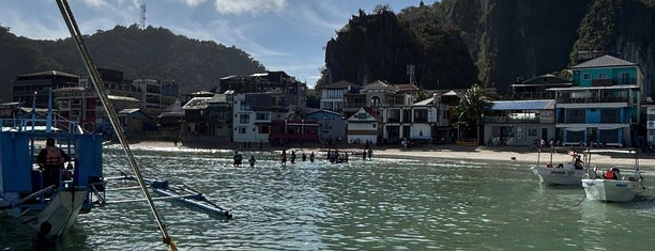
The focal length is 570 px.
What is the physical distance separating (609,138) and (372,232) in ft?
210

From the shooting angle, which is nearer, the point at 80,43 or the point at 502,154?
the point at 80,43

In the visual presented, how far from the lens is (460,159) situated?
226ft

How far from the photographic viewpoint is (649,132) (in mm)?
73433

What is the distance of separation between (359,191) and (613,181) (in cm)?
1428

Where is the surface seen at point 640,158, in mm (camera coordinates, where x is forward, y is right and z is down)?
(66581, 36199, 3847)

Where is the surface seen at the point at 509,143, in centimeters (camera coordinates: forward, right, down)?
(7971, 2536, 254)

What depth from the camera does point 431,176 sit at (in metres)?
47.5

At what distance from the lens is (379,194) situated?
33948 mm

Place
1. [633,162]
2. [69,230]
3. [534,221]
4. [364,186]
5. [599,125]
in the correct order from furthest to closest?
1. [599,125]
2. [633,162]
3. [364,186]
4. [534,221]
5. [69,230]

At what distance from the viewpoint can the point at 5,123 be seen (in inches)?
1037

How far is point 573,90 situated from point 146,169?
57119 millimetres

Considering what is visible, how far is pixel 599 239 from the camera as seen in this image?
20691mm

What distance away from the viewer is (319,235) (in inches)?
807

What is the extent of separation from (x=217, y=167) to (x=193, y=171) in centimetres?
584

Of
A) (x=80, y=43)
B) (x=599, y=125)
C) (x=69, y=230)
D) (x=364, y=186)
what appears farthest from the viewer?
(x=599, y=125)

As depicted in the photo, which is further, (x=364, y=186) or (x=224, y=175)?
(x=224, y=175)

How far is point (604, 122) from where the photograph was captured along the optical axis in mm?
75039

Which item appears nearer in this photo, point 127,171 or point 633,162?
point 127,171

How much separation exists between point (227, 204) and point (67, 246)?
10924mm

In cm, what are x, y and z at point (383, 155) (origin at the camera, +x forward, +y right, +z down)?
(7607, 747, 400)

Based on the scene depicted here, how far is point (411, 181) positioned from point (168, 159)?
1377 inches

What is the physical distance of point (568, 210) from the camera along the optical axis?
2826cm
